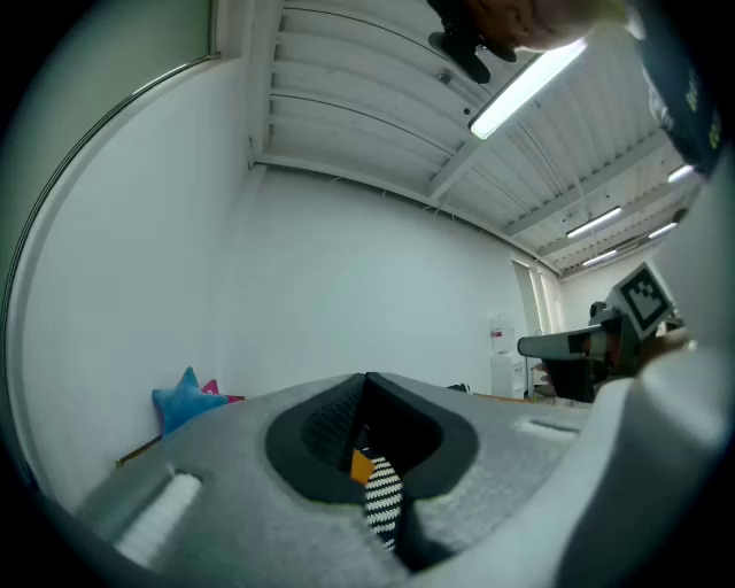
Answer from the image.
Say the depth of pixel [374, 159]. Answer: The depth is 151.4 centimetres.
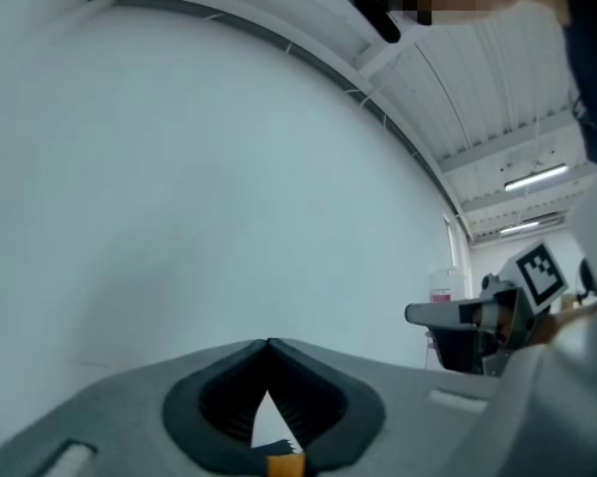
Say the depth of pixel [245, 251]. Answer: The depth is 50.5 centimetres.
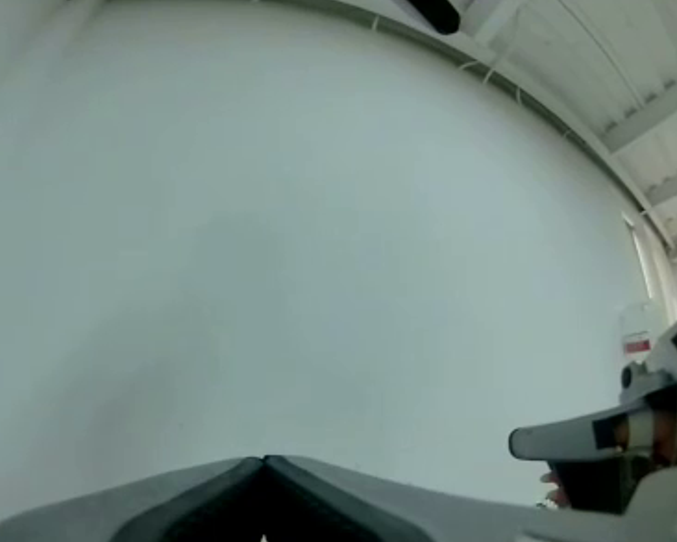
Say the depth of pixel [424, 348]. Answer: The depth is 64.5 centimetres.
